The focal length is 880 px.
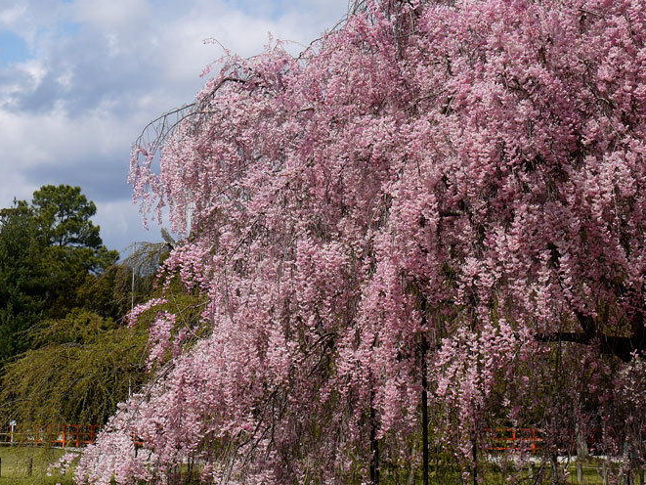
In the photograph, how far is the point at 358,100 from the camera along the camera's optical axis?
9327 mm

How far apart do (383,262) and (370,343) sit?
825 millimetres

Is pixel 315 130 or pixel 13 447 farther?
pixel 13 447

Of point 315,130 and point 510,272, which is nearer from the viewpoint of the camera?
point 510,272

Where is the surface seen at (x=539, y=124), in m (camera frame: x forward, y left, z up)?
(7.81, -1.94, 1.05)

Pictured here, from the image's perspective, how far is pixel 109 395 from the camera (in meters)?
20.8

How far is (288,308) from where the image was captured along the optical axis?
894cm

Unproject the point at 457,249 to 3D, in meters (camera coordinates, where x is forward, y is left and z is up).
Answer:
(8.13, -1.25, -0.07)

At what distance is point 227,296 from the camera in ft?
31.2

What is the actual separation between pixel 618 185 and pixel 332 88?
3.28 metres

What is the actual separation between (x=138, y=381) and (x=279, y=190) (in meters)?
13.9

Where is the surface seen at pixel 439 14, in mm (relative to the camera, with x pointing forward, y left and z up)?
(8731, -1156, 2267)

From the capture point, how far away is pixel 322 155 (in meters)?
9.15

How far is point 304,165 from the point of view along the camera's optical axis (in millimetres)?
9287

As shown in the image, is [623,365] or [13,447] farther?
[13,447]

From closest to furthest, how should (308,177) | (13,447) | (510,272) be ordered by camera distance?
1. (510,272)
2. (308,177)
3. (13,447)

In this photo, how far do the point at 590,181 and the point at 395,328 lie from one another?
2.18 meters

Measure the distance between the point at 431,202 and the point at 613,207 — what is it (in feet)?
5.23

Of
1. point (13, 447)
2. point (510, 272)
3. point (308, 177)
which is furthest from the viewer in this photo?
point (13, 447)

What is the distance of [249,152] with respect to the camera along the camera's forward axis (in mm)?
10984

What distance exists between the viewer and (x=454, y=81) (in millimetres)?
8188

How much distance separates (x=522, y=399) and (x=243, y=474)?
3021mm

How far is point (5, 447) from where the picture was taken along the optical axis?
86.0ft
